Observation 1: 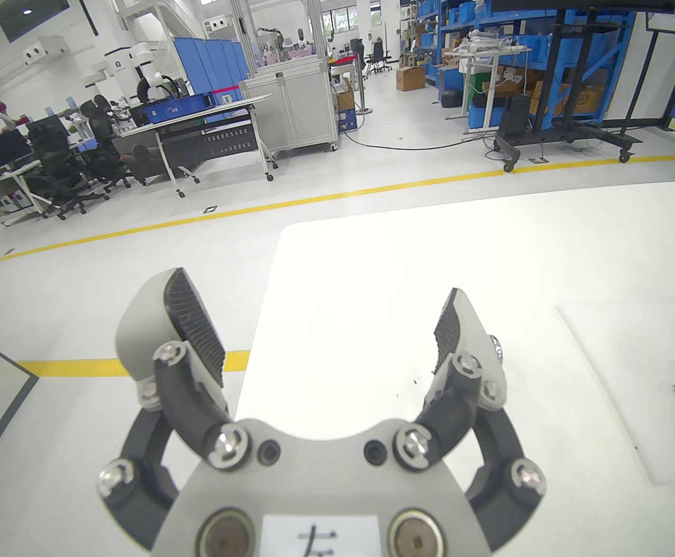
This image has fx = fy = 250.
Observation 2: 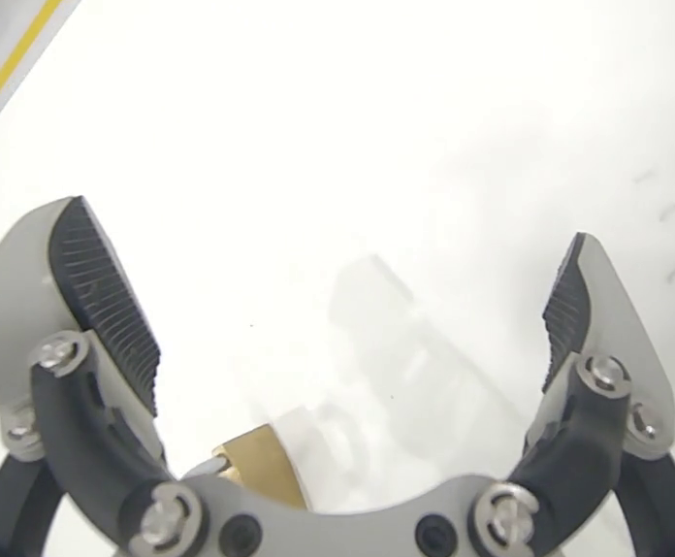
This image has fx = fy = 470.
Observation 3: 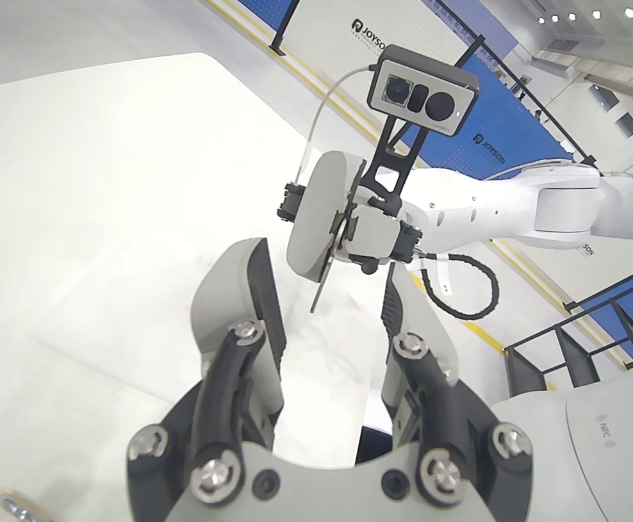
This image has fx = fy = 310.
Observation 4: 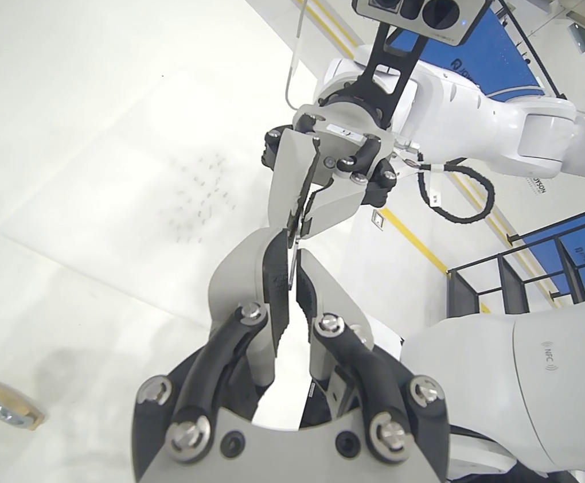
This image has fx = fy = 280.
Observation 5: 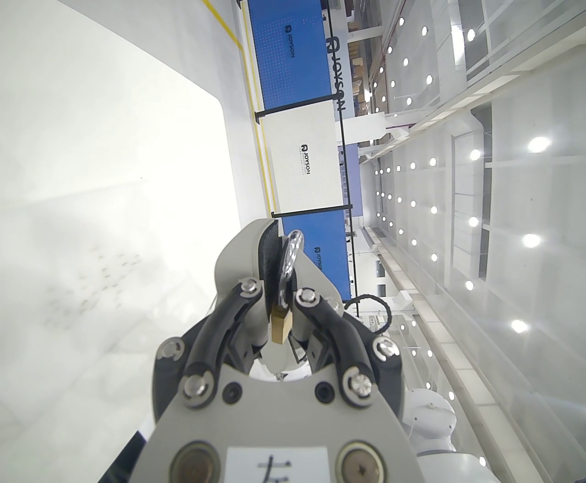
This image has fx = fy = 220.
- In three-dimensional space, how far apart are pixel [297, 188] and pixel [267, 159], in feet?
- 1.9 ft
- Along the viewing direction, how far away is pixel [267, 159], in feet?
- 10.1 ft
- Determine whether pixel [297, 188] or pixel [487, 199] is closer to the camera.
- Pixel [297, 188]
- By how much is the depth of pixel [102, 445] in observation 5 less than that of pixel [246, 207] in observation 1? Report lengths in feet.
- 6.6 ft
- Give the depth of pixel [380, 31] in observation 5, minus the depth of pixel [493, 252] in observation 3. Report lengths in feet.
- 14.4 ft
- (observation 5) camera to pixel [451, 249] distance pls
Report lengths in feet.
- 22.6 ft
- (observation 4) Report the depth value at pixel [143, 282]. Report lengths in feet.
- 0.9 ft
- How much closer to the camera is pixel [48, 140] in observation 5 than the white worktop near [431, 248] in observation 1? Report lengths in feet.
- 0.6 ft
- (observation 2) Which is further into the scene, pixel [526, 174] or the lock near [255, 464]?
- The lock near [255, 464]
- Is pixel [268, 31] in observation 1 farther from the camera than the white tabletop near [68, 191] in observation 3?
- Yes
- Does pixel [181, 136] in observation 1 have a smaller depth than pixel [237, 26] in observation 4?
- No
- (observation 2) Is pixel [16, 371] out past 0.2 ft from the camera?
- Yes
